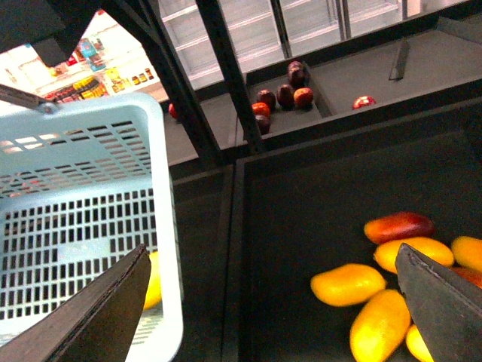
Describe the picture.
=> A pale plastic basket sits on a dark surface with yellow and reddish oblong produce scattered at the right and small dark red round items farther back.
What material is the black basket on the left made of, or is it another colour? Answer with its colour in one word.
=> White
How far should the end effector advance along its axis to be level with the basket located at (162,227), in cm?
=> 17 cm
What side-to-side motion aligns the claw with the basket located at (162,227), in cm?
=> left: 9 cm
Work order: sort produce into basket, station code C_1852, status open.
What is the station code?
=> The station code is C_1852.
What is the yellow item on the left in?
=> It is in the pale plastic basket.
